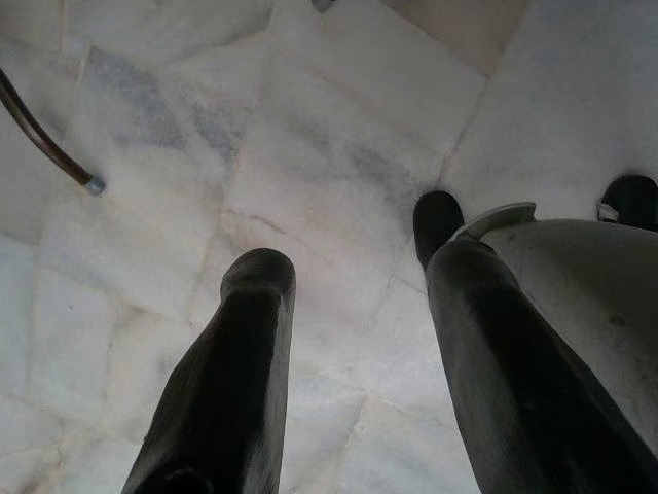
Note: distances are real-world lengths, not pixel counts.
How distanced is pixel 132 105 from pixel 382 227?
38.4 centimetres

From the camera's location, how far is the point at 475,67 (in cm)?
51.3

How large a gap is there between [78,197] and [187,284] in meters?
0.203

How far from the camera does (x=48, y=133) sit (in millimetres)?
586

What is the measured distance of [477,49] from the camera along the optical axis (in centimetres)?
50.9

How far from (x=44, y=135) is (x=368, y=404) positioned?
0.567 m

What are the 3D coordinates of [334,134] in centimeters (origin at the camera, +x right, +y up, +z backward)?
(0.3, 14.6, -54.8)

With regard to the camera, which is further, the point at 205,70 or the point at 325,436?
the point at 325,436

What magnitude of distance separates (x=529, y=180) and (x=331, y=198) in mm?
257

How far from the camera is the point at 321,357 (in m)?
0.605

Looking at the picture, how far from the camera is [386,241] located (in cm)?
56.7

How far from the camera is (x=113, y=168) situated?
0.587 metres

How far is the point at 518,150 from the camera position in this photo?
0.525 meters

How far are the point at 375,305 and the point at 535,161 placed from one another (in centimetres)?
28.1

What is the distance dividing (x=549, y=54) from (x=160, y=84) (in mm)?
500

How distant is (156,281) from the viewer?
0.613m

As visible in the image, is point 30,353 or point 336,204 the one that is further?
point 30,353

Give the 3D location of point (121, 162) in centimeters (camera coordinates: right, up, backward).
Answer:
(-29.8, 11.7, -58.5)

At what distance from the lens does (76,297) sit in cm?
63.0

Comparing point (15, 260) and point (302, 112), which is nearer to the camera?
point (302, 112)

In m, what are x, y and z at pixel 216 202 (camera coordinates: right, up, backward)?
(-0.163, 0.060, -0.582)
